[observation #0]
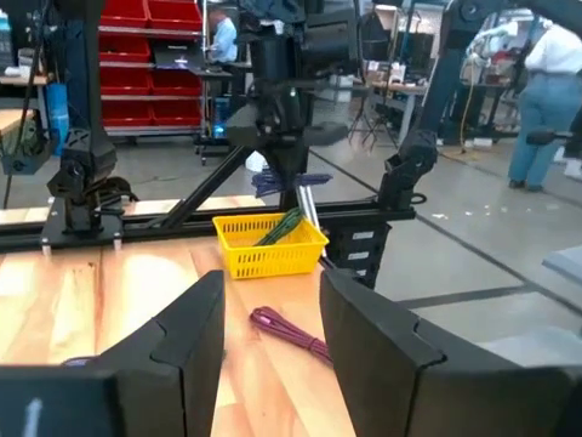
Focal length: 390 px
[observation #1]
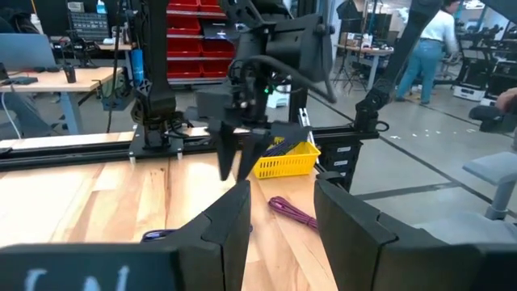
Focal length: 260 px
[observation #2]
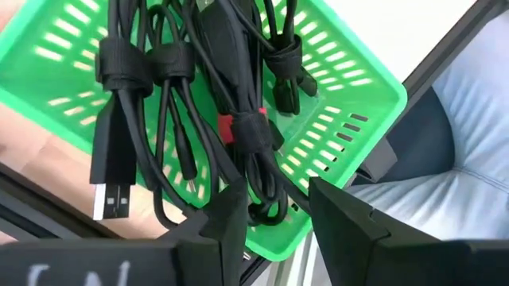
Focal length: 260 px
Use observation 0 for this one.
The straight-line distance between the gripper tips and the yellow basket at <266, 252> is 0.45 m.
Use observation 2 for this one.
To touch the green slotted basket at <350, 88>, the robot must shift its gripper 0.05 m to the right, 0.03 m up and 0.06 m forward.
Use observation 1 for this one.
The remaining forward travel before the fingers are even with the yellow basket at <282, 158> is 0.41 m.
